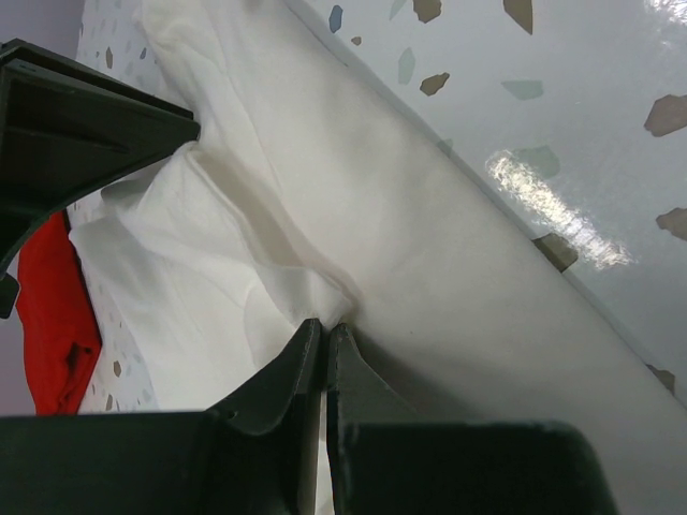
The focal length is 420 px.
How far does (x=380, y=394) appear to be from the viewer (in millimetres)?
83

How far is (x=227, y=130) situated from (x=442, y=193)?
0.110 metres

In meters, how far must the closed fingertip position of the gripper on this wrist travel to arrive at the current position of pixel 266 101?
0.088

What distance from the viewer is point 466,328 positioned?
11.9cm

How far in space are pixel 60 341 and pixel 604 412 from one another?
41.5 centimetres

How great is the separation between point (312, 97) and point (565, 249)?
3.73 inches

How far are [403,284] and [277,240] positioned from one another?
5.8 cm

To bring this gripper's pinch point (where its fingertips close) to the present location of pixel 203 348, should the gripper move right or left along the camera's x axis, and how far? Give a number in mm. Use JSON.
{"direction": "left", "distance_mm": 72}

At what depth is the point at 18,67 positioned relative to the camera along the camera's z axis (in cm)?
16.7

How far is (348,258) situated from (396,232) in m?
0.022

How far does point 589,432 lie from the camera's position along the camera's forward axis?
0.101m

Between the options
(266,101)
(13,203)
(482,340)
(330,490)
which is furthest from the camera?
(13,203)

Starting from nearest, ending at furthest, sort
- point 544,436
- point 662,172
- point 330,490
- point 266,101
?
point 544,436, point 330,490, point 662,172, point 266,101

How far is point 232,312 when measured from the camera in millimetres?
205

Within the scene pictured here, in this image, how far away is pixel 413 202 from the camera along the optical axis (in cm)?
12.7

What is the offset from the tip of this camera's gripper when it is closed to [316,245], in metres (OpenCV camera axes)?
(-0.004, -0.030, 0.005)

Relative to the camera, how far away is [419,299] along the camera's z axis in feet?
0.417

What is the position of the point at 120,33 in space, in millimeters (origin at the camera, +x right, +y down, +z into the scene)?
(-174, -172, 313)

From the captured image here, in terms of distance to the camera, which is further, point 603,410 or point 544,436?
point 603,410

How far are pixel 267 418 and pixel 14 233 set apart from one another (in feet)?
0.640

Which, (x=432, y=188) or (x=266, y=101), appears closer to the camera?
(x=432, y=188)

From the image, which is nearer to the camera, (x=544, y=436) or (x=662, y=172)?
(x=544, y=436)

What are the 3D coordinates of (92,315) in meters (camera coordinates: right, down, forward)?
(-0.240, 0.051, 0.385)

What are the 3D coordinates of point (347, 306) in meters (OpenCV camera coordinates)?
(-0.001, 0.016, 0.144)

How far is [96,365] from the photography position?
393mm

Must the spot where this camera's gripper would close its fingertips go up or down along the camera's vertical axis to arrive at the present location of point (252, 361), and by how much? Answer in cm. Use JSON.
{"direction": "down", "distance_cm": 2.3}

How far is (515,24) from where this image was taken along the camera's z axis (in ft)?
0.371
